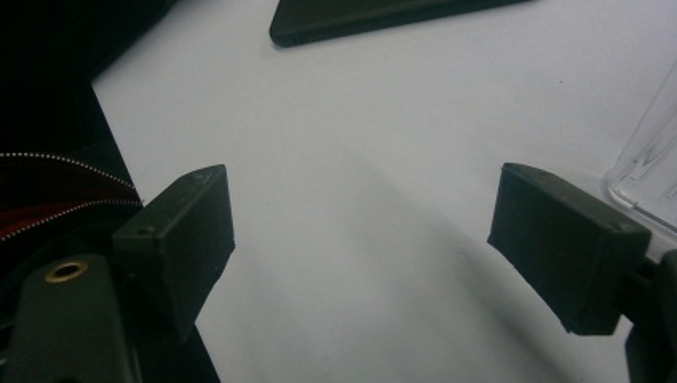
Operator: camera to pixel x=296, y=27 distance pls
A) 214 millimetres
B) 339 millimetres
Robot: A
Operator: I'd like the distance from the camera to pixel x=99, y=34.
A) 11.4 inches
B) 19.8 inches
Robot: A
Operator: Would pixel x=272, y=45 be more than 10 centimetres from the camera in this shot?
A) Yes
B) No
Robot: A
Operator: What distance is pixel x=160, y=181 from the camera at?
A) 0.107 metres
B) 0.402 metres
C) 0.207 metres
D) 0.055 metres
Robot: C
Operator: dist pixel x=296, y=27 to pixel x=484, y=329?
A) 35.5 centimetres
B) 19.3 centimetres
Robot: B
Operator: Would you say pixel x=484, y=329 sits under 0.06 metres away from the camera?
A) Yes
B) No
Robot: B
